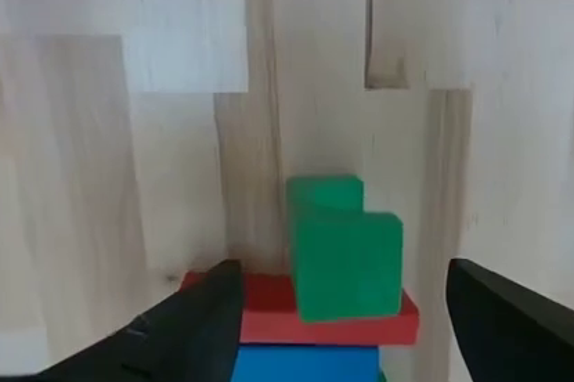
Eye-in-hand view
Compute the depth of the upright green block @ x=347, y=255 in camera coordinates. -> 4.9 inches
